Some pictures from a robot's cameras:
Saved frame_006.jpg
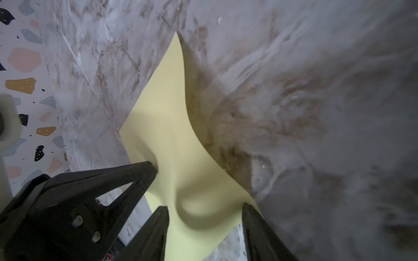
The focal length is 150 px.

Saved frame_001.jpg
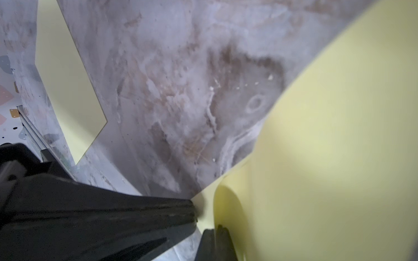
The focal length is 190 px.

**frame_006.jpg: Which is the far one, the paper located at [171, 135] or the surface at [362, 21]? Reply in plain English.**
The paper located at [171, 135] lies farther out.

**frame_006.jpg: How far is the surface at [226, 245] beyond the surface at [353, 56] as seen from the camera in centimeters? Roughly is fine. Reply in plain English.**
Around 6 cm, I think.

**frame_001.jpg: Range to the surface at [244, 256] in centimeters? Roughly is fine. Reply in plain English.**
It's roughly 9 cm from the lens.

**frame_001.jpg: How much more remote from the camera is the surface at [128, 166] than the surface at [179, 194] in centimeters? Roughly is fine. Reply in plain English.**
The surface at [128, 166] is farther by 4 cm.

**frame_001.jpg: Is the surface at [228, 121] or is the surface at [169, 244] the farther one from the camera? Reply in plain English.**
The surface at [169, 244] lies farther out.

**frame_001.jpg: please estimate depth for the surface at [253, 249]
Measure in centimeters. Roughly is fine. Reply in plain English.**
It's 8 cm away.

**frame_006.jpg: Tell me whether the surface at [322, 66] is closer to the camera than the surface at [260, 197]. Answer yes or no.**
yes

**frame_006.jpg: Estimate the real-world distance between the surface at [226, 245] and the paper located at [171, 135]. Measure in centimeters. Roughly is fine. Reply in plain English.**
Estimated: 9 cm.

